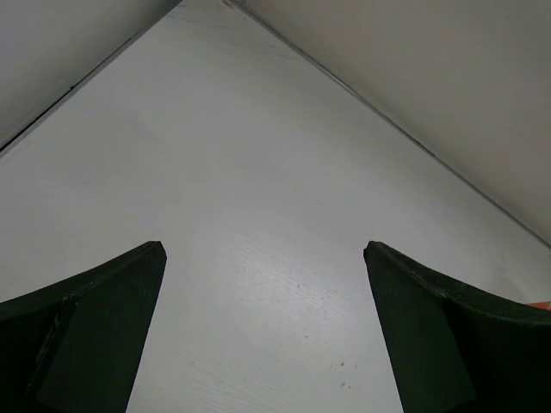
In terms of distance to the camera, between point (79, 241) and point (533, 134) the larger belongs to point (533, 134).
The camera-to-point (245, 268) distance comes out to 0.482 m.
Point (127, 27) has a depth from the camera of 0.538 m.
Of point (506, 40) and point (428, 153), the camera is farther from point (428, 153).
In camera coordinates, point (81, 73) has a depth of 0.486 m.
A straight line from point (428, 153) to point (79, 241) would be 0.680 m long.
